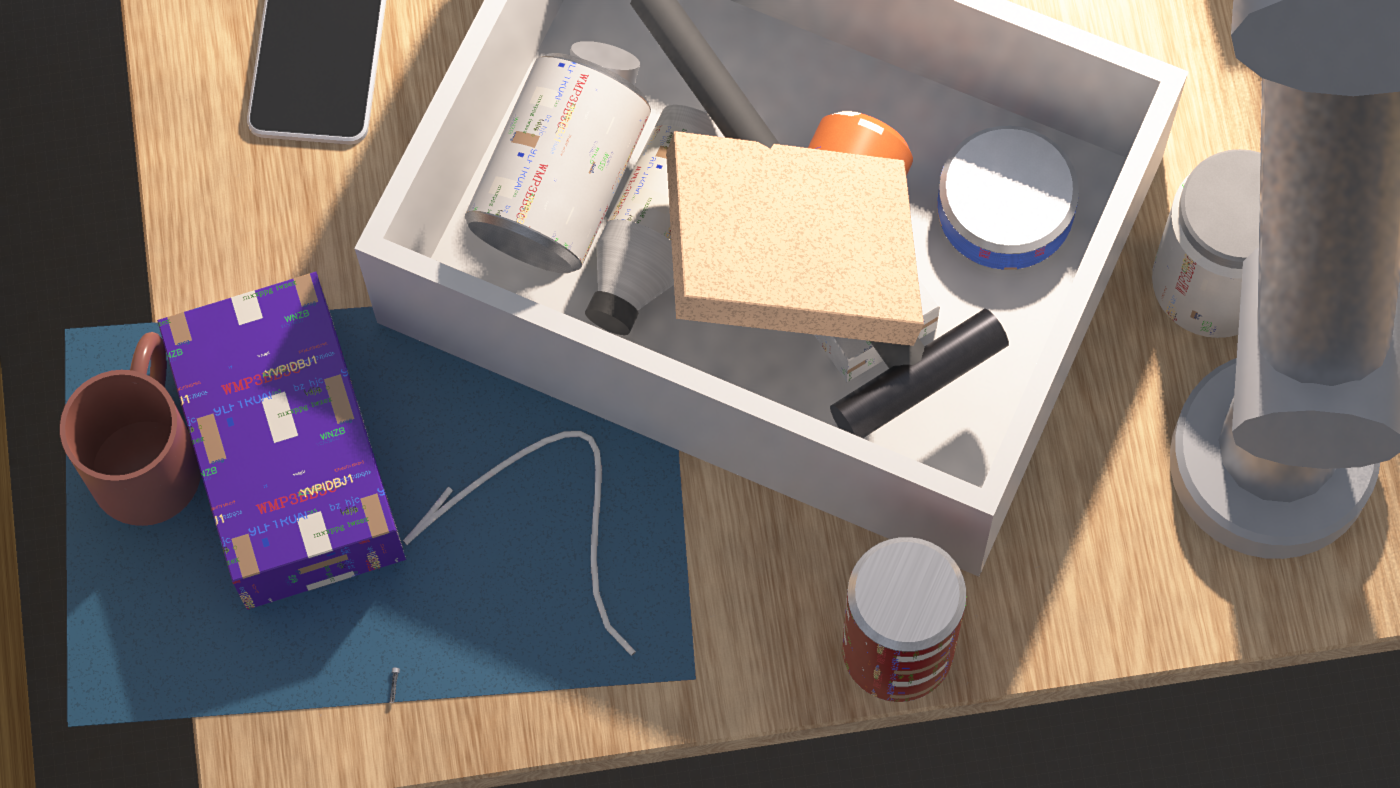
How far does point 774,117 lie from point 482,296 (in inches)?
10.43

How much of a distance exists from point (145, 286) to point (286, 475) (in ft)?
2.759

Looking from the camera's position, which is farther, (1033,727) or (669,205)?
(1033,727)

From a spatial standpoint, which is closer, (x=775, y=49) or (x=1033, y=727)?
(x=775, y=49)

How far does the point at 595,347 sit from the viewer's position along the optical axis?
1828 mm

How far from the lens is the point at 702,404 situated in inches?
72.22

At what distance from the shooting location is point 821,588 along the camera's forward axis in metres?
1.903

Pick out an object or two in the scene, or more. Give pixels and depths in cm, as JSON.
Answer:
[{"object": "bottle", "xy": [641, 229], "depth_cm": 192.0}, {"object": "box", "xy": [280, 441], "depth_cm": 187.5}]

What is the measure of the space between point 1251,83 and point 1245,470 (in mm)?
286

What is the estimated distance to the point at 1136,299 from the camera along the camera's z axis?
1963 millimetres

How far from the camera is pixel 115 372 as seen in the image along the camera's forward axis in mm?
1862

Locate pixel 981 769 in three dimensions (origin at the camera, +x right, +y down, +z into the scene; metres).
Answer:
(0.222, 0.296, 2.518)

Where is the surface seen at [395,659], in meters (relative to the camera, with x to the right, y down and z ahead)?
(-0.180, 0.157, 1.891)

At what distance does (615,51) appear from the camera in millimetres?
1927

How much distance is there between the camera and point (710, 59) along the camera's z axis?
1916mm

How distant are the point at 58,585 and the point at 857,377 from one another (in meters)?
0.900

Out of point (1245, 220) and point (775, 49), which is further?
point (775, 49)

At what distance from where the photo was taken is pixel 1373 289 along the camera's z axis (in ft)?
5.195
